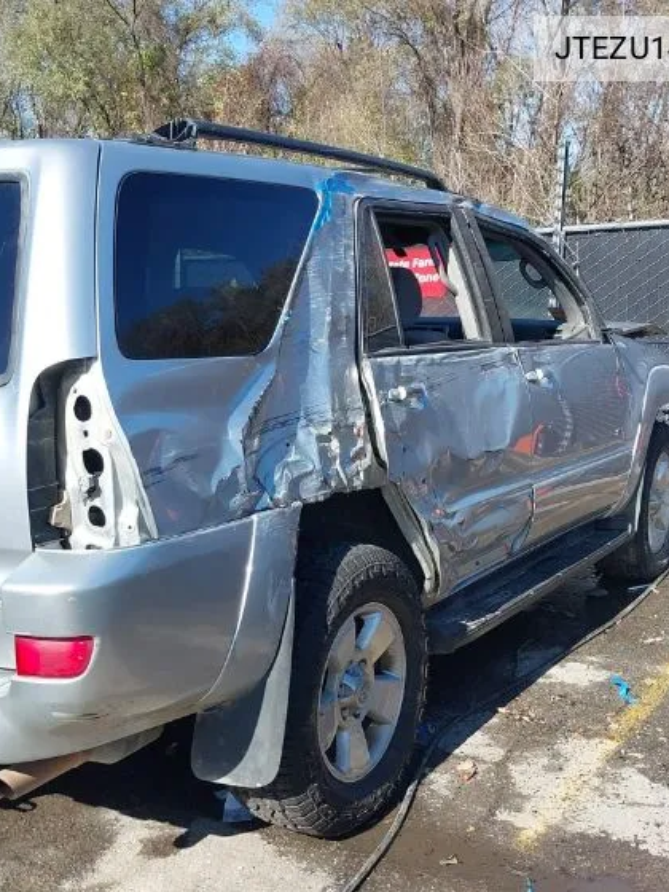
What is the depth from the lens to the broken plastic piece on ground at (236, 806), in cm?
357.6
